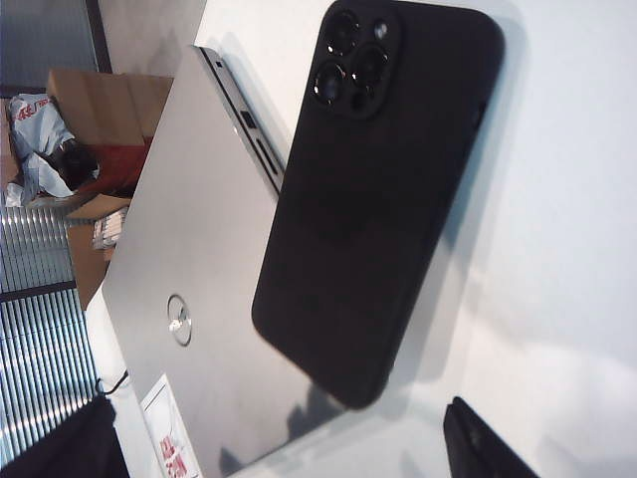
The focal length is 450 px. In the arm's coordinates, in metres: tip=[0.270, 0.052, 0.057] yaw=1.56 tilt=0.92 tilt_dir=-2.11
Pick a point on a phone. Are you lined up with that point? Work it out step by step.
Phone: pixel (403, 72)
Spot straight below the gripper: (522, 318)
Offset right in the image ≈ -0.045 m
Offset up in the image ≈ 0.090 m
Image right, in the arm's axes = (cos(yaw), sin(yaw)) = (cos(1.56), sin(1.56)) = (0.011, 1.000)
Image up, in the arm's axes = (-sin(yaw), cos(yaw)) = (-1.000, 0.011)
Move = offset right × image right + offset up × image up = -0.045 × (0.011, 1.000) + 0.090 × (-1.000, 0.011) = (-0.090, -0.044) m
Goal = tip + move = (0.270, 0.052) + (-0.090, -0.044) = (0.180, 0.008) m
Length of the move = √((-0.090)² + (-0.044)²) = 0.100 m
Lined up (within 0.02 m)? 0.100 ≥ 0.02, so no
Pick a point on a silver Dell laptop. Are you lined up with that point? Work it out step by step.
Silver Dell laptop: pixel (180, 283)
Spot straight below the gripper: (522, 318)
Offset right in the image ≈ -0.243 m
Offset up in the image ≈ -0.032 m (measured in the arm's xy plane; from this camera angle, the point appears above the landing spot)
Image right, in the arm's axes = (cos(yaw), sin(yaw)) = (cos(1.56), sin(1.56)) = (0.011, 1.000)
Image up, in the arm's axes = (-sin(yaw), cos(yaw)) = (-1.000, 0.011)
Move = offset right × image right + offset up × image up = -0.243 × (0.011, 1.000) + (-0.032) × (-1.000, 0.011) = (0.029, -0.243) m
Goal = tip + move = (0.270, 0.052) + (0.029, -0.243) = (0.299, -0.191) m
Length of the move = √(0.029² + (-0.243)²) = 0.245 m
Lined up (within 0.02 m)? 0.245 ≥ 0.02, so no
